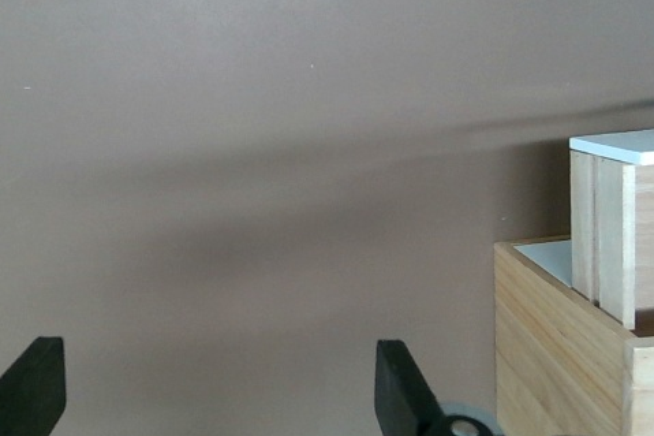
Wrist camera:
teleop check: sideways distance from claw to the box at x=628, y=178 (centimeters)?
right by 27 centimeters

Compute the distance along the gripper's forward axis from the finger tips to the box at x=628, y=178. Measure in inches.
8 inches

